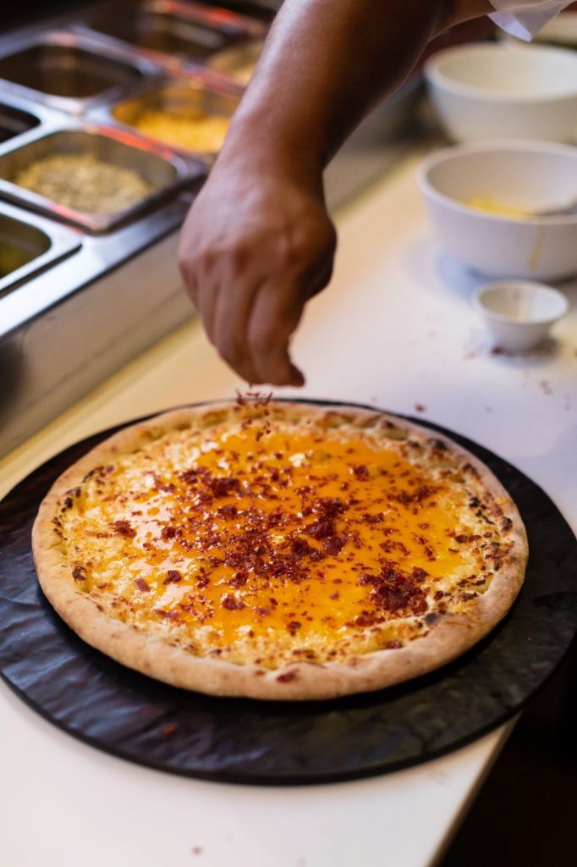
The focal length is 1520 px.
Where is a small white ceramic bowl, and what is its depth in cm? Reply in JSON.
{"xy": [519, 312], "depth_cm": 129.6}
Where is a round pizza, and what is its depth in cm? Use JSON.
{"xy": [279, 550], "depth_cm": 102.4}
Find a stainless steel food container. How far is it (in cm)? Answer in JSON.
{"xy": [176, 105], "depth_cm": 155.6}
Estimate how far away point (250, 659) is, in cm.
94.3
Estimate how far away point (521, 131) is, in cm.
155.0
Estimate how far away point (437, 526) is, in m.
1.050
